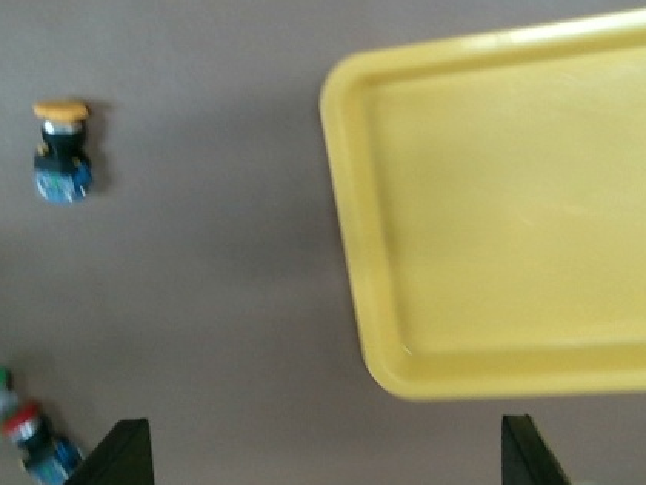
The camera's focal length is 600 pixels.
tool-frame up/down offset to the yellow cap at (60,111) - Up: 10 cm
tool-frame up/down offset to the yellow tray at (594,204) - Up: 3 cm
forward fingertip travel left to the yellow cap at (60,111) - 31 cm
